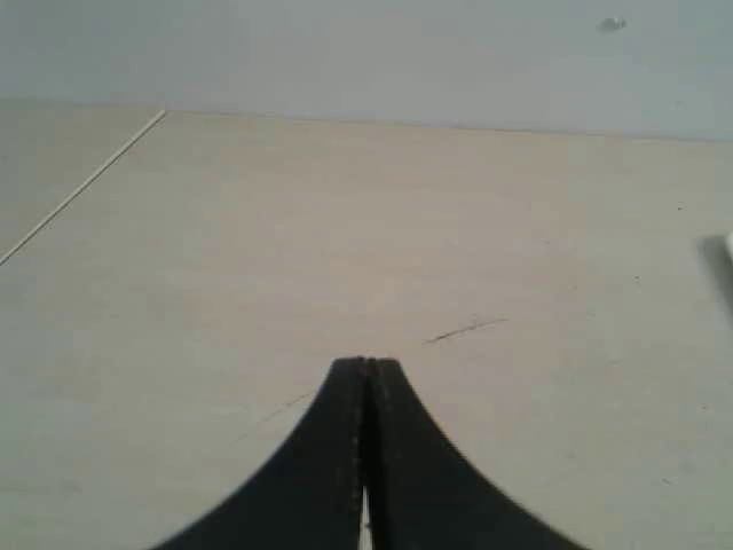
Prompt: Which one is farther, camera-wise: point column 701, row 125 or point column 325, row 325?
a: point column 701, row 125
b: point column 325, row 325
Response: a

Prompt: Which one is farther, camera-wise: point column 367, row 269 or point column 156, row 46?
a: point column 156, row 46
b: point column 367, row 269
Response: a

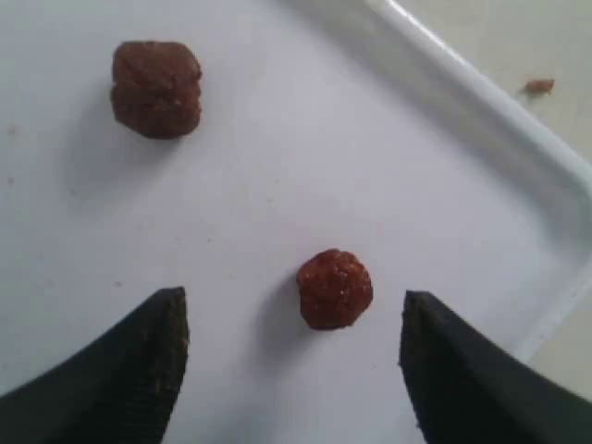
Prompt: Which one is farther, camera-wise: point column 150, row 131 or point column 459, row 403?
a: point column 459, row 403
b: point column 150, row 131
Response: b

